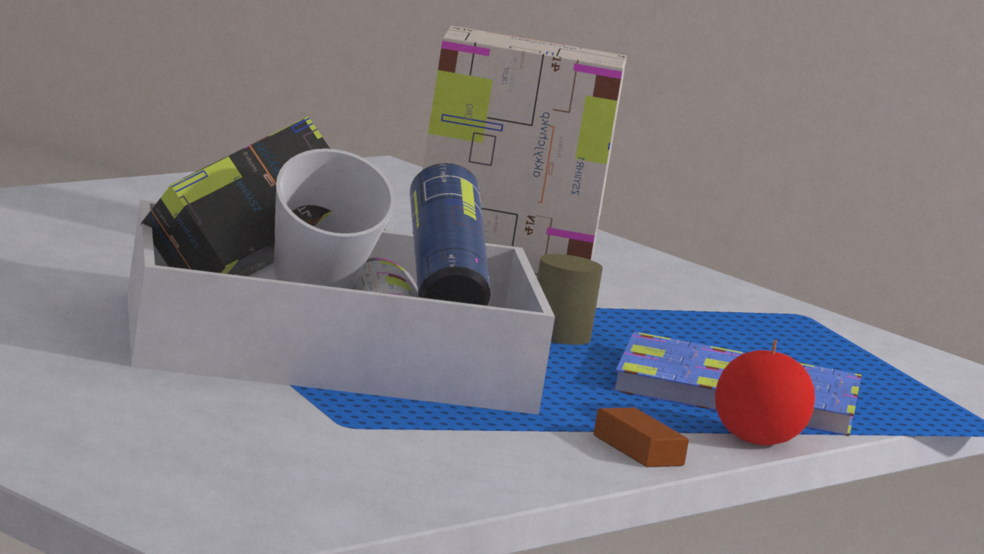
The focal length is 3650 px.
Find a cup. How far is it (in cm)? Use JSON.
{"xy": [339, 231], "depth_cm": 274.3}
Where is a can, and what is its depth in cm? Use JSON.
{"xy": [449, 235], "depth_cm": 269.5}
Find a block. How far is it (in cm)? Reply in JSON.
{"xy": [641, 437], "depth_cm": 259.5}
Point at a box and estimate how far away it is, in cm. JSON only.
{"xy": [231, 207], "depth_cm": 269.9}
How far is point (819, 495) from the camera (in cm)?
542.8
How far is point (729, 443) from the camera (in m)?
2.685
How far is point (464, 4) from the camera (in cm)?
640.0
